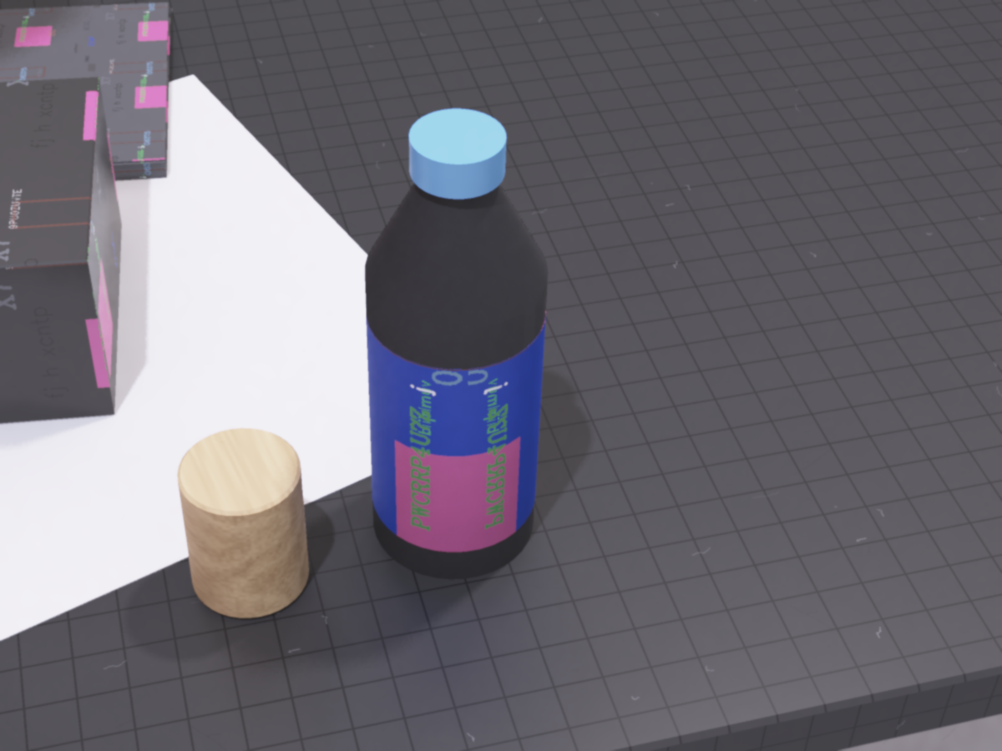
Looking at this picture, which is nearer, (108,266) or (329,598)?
(329,598)

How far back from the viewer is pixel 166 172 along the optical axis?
0.795m

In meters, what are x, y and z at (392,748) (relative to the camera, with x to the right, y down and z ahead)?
(-0.036, 0.124, 0.564)

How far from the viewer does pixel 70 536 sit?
2.061 ft

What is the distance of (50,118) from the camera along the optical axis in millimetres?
690

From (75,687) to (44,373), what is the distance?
0.446 ft

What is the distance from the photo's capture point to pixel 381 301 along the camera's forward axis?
545 mm

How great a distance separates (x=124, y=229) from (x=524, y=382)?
0.899ft

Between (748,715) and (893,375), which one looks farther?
(893,375)

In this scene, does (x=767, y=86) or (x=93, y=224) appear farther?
(x=767, y=86)

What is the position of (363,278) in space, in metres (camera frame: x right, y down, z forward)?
(-0.060, -0.043, 0.744)

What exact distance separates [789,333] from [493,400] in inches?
8.18

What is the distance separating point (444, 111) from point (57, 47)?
393 mm

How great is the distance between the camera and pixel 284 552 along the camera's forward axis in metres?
0.587

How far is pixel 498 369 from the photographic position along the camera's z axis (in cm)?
55.4

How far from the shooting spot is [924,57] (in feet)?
2.931

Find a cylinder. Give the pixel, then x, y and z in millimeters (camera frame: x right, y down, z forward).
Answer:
[244,521], at (-86, 49, 567)

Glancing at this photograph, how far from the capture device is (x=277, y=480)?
22.68 inches
